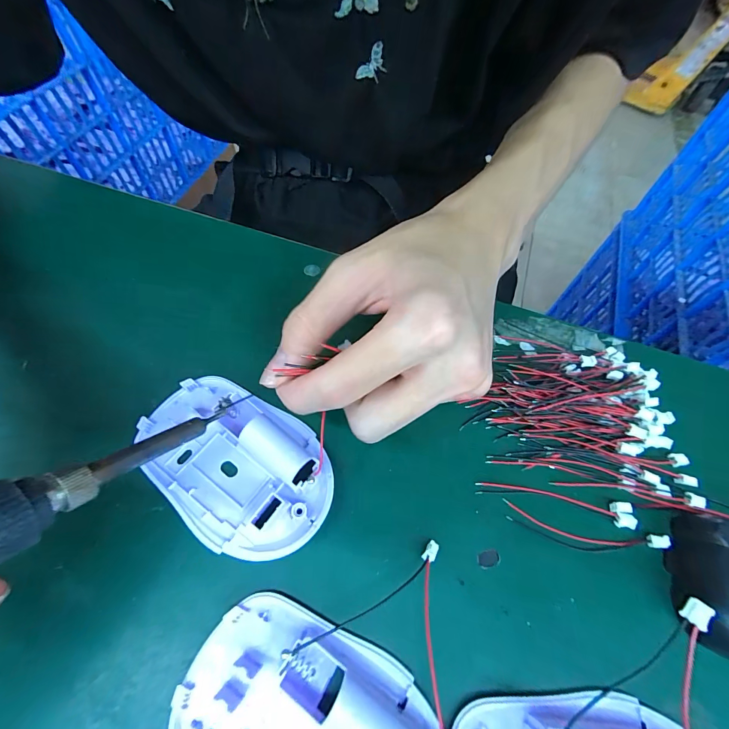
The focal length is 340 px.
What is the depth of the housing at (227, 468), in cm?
15.9
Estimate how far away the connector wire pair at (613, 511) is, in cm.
16.0
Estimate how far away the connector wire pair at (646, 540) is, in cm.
15.4
